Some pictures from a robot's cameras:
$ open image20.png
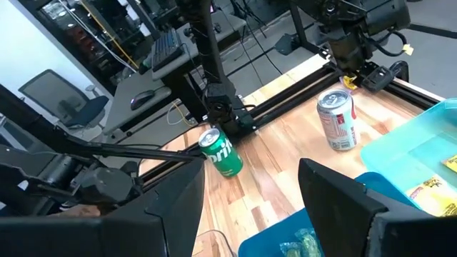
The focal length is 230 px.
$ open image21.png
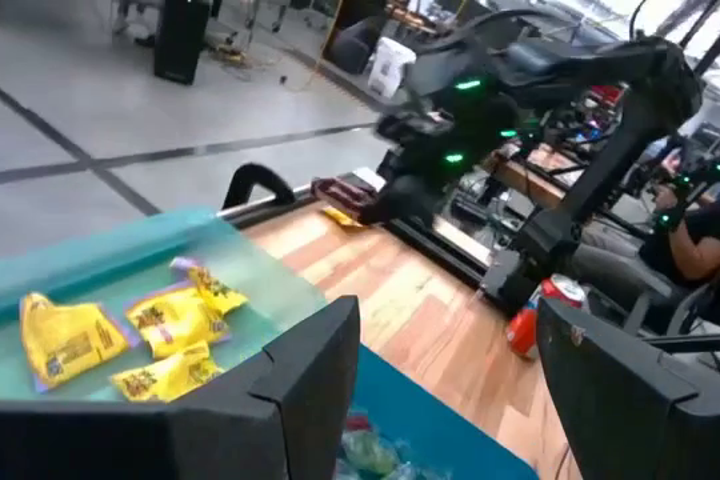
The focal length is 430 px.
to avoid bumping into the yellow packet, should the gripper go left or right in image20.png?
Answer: left
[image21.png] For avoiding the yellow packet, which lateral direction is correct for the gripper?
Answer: right
